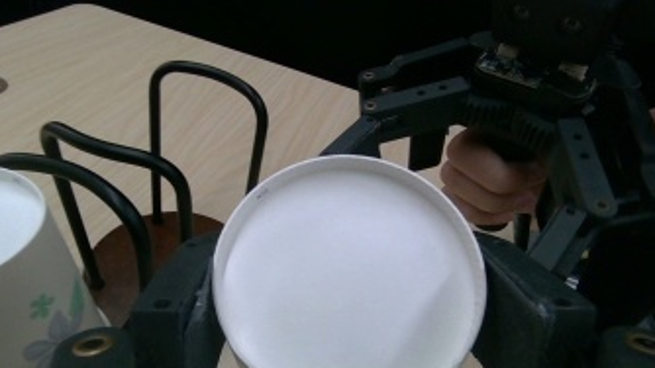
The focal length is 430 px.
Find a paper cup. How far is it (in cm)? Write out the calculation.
Pixel: (350, 284)
Edges: (230, 343), (478, 249)
Span in the image = sqrt((478 - 230)^2 + (343 - 249)^2) = 265 px
Real span: about 5.1 cm
Distance from the camera = focal length * real span / span in the image = 430 * 5.1 / 265 = 8.3 cm
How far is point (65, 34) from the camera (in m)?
0.500
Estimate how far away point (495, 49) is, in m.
0.194
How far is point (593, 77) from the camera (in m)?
0.177
